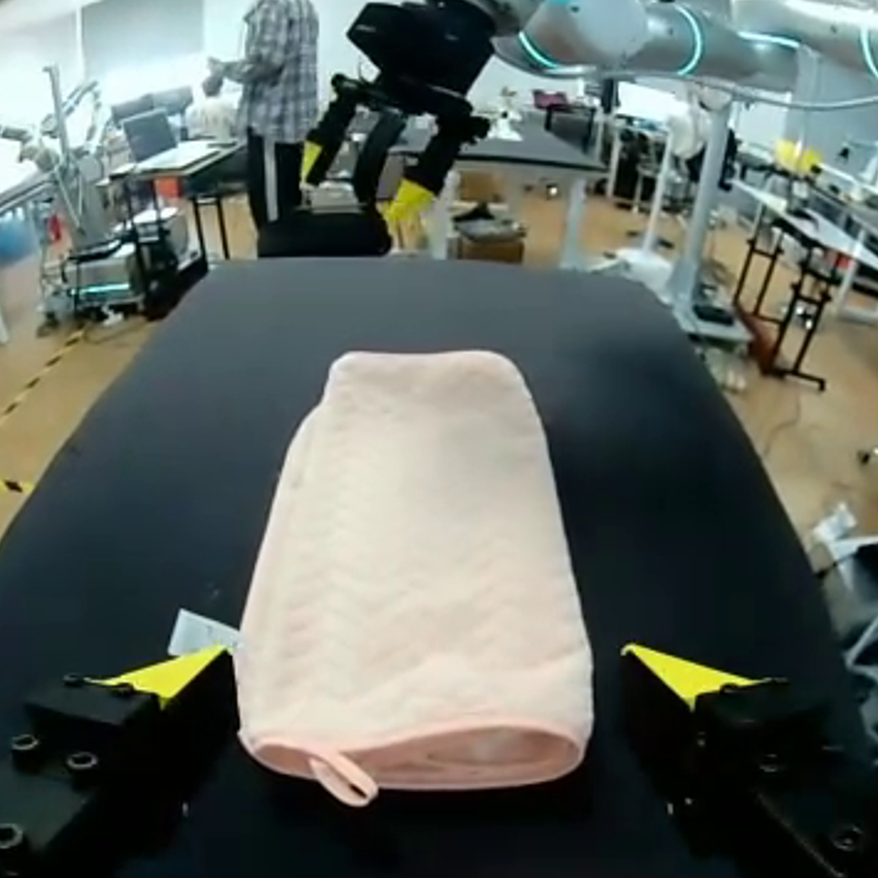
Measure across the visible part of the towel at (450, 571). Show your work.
Actual size ≈ 20.1 cm
Edges: (251, 588), (569, 562)
Size in the image = √((569 − 251)² + (588 − 562)²) = 319 px
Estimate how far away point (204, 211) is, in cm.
290.5
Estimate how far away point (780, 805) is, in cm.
4.5
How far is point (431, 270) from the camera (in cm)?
70.3
